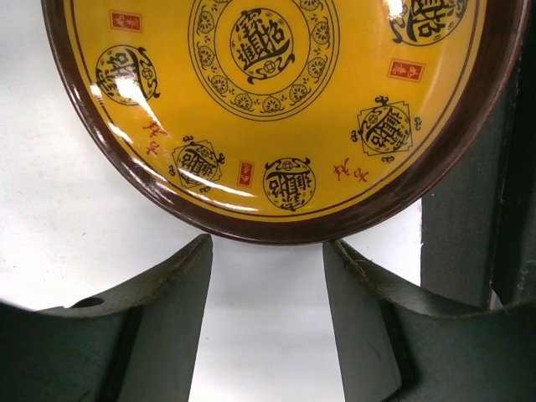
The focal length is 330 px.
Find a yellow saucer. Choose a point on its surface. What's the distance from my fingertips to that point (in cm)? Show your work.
Where the fingertips would meet: at (266, 242), depth ≈ 14.9 cm
Yellow saucer: at (287, 121), depth ≈ 13.0 cm
Ahead = object depth - fingertip depth = 13.0 - 14.9 = -1.9 cm
Right of the fingertips ≈ 0.9 cm
Down from the fingertips ≈ -5.0 cm
Straight-line distance = √(ahead² + right² + down²) = √((-1.9)² + 0.9² + (-5.0)²) = 5.4 cm
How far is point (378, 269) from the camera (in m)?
0.100
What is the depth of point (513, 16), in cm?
9.7
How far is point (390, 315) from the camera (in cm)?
6.7
